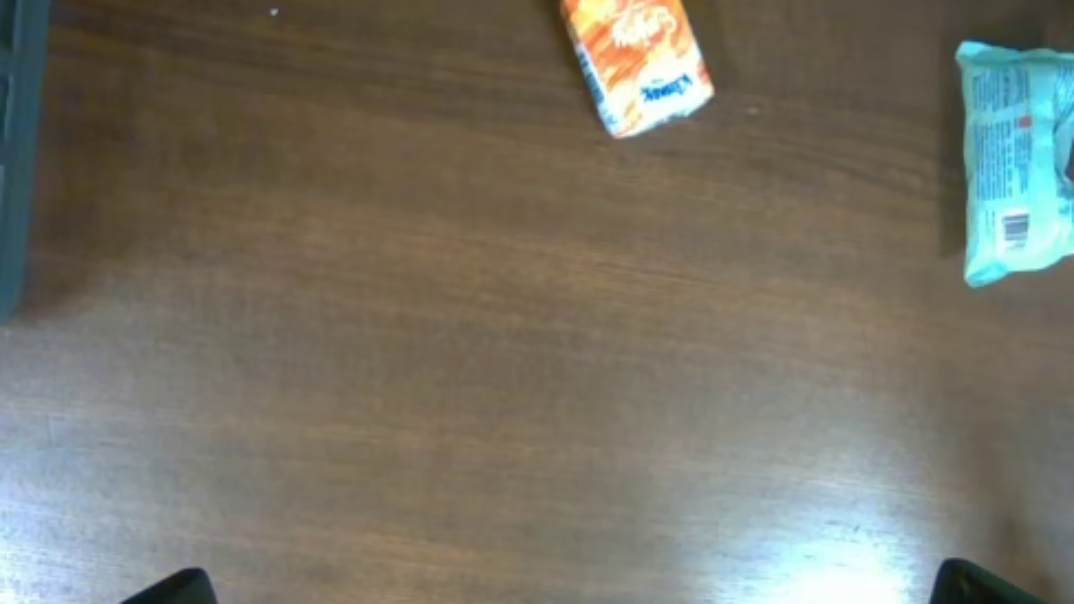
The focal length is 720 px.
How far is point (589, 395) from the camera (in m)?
0.39
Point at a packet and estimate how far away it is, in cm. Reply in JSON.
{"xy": [1030, 89], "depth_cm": 36.9}
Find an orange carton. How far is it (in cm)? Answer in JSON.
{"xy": [625, 12], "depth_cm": 33.9}
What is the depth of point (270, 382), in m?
0.36
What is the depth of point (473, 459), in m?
0.39
